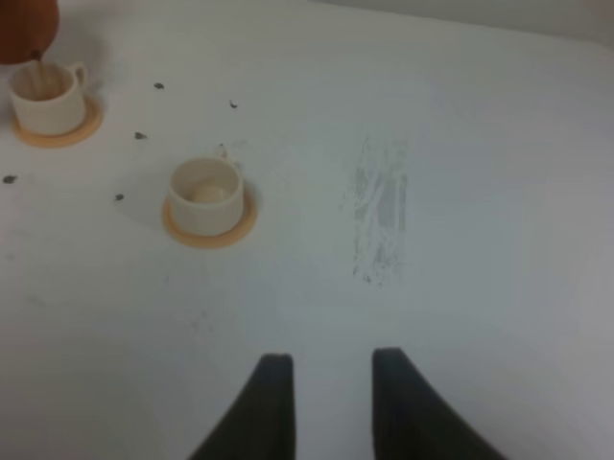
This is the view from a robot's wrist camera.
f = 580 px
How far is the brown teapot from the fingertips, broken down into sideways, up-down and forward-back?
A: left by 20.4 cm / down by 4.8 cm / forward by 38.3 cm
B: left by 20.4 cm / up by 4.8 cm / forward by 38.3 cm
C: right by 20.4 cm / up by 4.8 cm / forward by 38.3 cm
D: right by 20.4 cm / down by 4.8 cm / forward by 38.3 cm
B: left by 20.4 cm / up by 4.8 cm / forward by 38.3 cm
